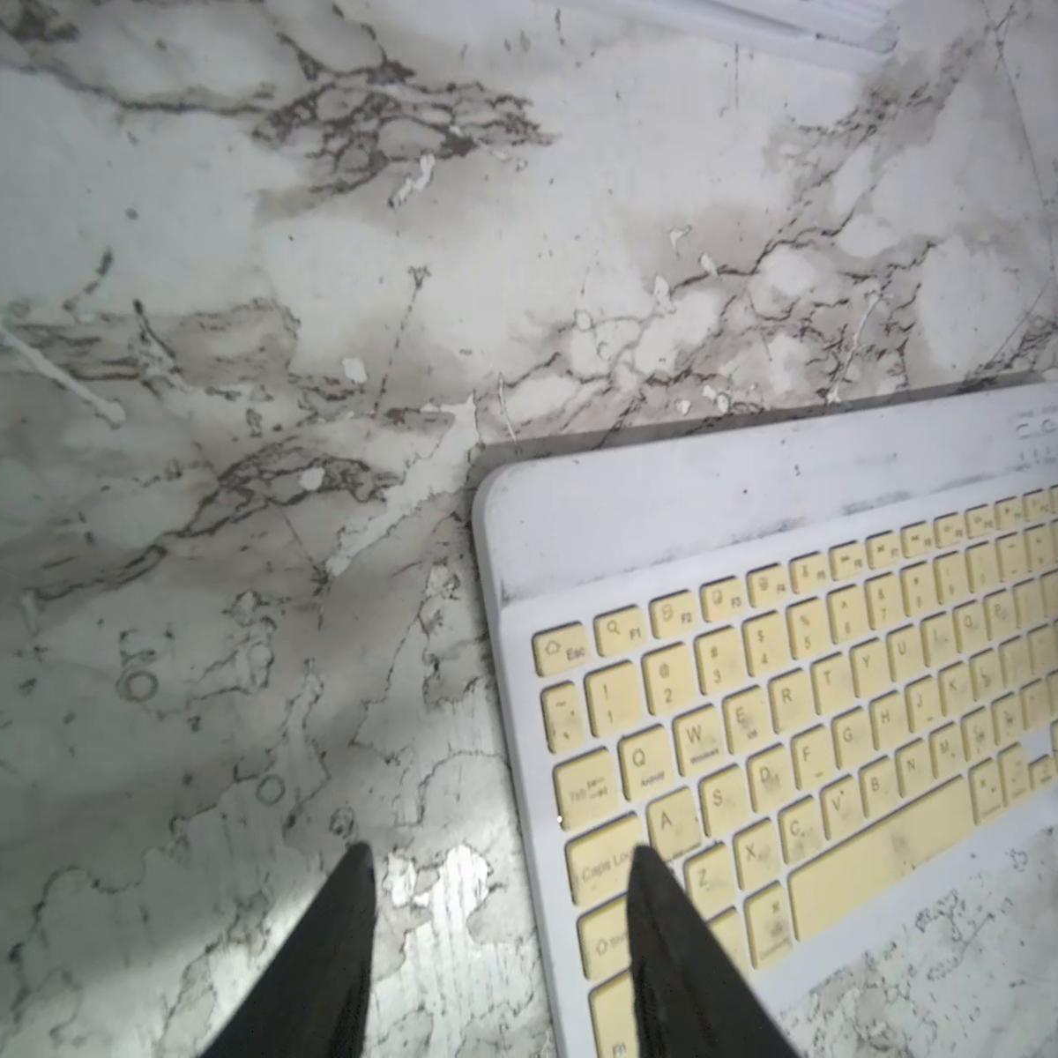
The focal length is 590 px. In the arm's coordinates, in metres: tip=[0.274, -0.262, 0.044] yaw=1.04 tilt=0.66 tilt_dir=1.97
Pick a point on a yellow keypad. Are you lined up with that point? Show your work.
Yellow keypad: pixel (622, 633)
Spot straight below the gripper: (425, 799)
Offset right in the image ≈ 0.049 m
Offset up in the image ≈ 0.031 m
Image right, in the arm's axes = (cos(yaw), sin(yaw)) = (cos(1.04), sin(1.04)) = (0.506, 0.862)
Image up, in the arm's axes = (-sin(yaw), cos(yaw)) = (-0.862, 0.506)
Move = offset right × image right + offset up × image up = 0.049 × (0.506, 0.862) + 0.031 × (-0.862, 0.506) = (-0.002, 0.058) m
Goal = tip + move = (0.274, -0.262) + (-0.002, 0.058) = (0.272, -0.204) m
Distance to move = √((-0.002)² + 0.058²) = 0.058 m
Lined up (within 0.02 m)? 0.058 ≥ 0.02, so no
